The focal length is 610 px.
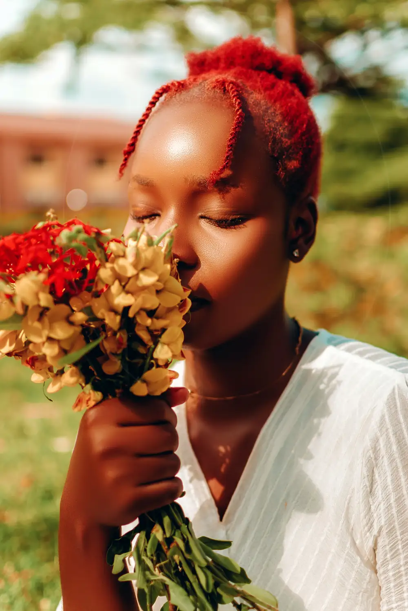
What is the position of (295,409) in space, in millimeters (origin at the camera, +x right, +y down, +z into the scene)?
(271, 309, 1801)

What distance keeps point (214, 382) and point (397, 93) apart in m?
9.67

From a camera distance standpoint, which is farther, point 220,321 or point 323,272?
point 323,272

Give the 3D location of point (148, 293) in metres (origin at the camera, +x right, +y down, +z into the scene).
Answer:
(-0.11, -0.02, 1.26)

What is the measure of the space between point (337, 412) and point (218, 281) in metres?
0.54

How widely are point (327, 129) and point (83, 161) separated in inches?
162

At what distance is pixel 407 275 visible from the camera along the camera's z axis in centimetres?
593

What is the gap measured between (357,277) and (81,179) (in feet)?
9.25

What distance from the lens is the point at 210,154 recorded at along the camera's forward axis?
1.55m

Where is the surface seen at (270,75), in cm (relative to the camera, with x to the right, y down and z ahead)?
(21, -71, 188)

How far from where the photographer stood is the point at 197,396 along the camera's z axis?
2.03m

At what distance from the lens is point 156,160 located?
1598 mm

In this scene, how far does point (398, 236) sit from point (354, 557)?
553 cm

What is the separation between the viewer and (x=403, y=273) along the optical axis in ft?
19.6

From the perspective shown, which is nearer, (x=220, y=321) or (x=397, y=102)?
(x=220, y=321)

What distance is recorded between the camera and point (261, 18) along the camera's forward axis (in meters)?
8.91

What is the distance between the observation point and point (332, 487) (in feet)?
5.36

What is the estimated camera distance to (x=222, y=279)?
5.08 feet

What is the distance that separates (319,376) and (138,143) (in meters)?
0.88

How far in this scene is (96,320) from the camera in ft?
4.23

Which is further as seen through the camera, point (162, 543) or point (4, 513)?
point (4, 513)

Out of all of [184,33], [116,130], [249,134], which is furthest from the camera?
[116,130]

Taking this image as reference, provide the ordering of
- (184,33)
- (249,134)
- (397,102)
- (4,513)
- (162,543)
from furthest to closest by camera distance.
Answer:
(397,102), (184,33), (4,513), (249,134), (162,543)
